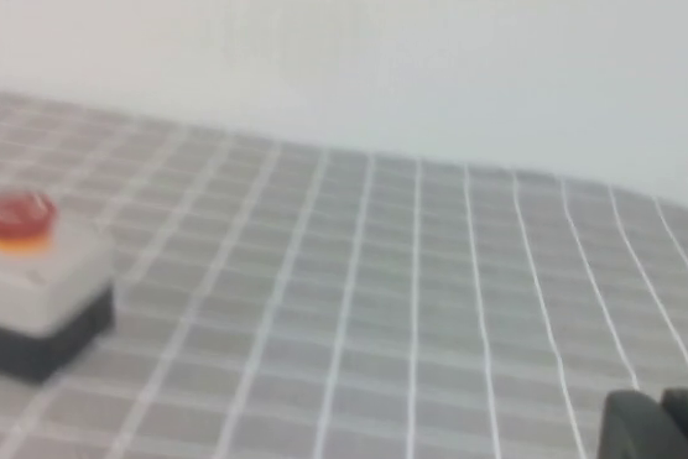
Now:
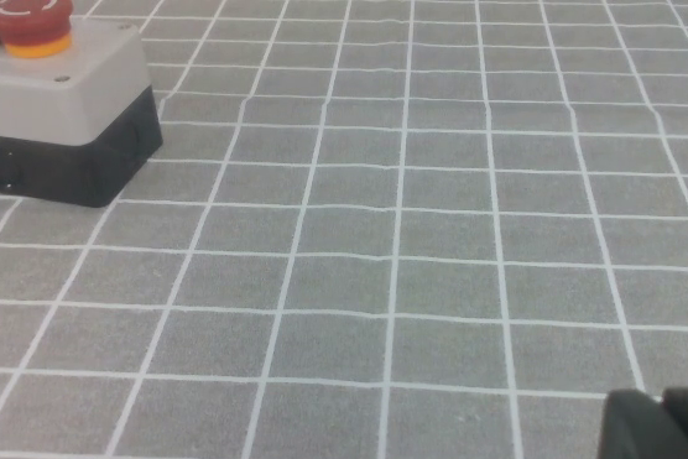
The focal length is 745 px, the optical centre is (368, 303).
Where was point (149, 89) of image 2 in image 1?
[110, 282]
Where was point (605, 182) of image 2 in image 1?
[509, 422]
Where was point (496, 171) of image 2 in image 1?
[415, 397]
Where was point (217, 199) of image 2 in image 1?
[156, 393]
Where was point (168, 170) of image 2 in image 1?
[115, 356]
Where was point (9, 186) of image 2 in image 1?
out of view
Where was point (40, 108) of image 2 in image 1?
[8, 297]
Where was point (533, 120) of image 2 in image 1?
[454, 352]
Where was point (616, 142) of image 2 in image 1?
[522, 384]
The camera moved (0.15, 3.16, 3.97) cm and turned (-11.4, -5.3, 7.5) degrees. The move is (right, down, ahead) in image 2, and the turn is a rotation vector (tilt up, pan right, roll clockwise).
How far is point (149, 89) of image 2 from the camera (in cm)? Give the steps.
Match in image 1: (110, 282)
Lens distortion: small
Corrected for the turn = (110, 282) rotated by (11.4, 5.3, -7.5) degrees = (170, 163)
Shift in y = 163 - 89 = 74 px
Pixels from centre = 163 - 303 = -140 px
Depth = (focal length × move down - pixels from centre × move ahead) / shift = (745 × 3.16 - (-140) × 3.97) / 74 = (2354.2 - (-555.8)) / 74 = 2910 / 74 = 39.3 cm
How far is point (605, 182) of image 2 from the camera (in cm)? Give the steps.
Match in image 1: (509, 422)
Lens distortion: small
Corrected for the turn = (509, 422) rotated by (11.4, 5.3, -7.5) degrees = (585, 250)
Shift in y = 250 - 182 = 68 px
Pixels from centre = 250 - 303 = -53 px
Depth = (focal length × move down - pixels from centre × move ahead) / shift = (745 × 3.16 - (-53) × 3.97) / 68 = (2354.2 - (-210.41)) / 68 = 2564.61 / 68 = 37.7 cm
